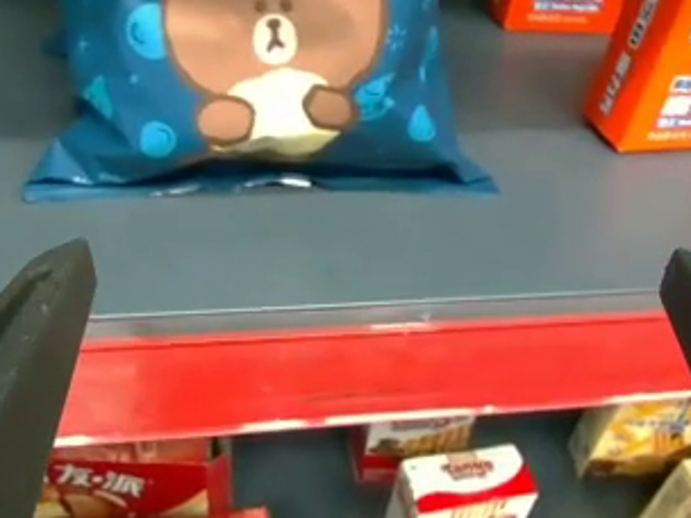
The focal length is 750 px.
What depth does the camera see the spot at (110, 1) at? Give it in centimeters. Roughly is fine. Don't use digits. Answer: thirty centimetres
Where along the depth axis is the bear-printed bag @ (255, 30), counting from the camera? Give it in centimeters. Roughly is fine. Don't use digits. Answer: thirty centimetres
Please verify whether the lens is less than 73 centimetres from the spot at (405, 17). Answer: yes
